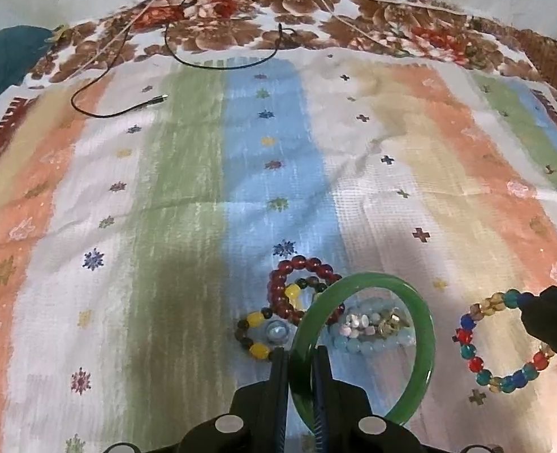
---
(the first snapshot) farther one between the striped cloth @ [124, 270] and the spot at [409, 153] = The spot at [409, 153]
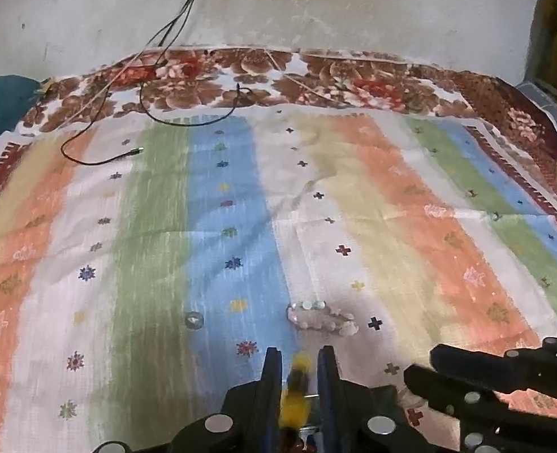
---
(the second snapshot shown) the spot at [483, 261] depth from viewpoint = 45.9 cm
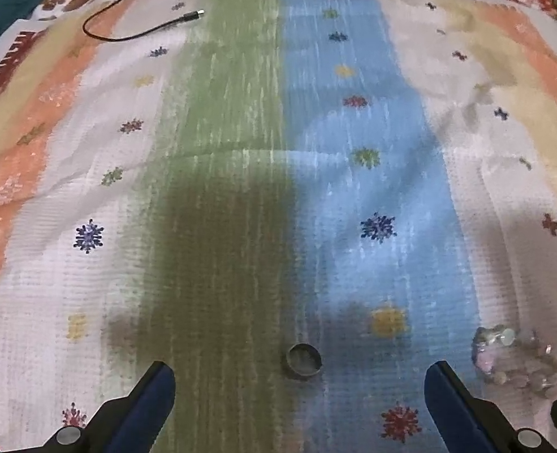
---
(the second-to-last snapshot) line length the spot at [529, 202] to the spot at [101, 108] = 102.3 cm
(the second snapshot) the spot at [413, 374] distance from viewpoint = 15.6 cm
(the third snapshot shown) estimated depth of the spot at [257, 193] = 22.5 cm
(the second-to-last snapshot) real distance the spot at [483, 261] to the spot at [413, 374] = 38.8 cm
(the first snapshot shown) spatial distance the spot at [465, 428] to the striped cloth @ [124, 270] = 33.0 cm
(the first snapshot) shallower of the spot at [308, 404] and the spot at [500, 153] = The spot at [308, 404]
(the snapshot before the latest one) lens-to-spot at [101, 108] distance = 75.4 cm
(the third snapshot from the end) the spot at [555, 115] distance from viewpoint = 61.2 cm
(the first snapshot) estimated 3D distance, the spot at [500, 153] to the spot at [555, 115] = 38.1 cm
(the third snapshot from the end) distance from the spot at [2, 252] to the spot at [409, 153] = 52.0 cm
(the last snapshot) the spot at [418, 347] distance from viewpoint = 17.3 cm
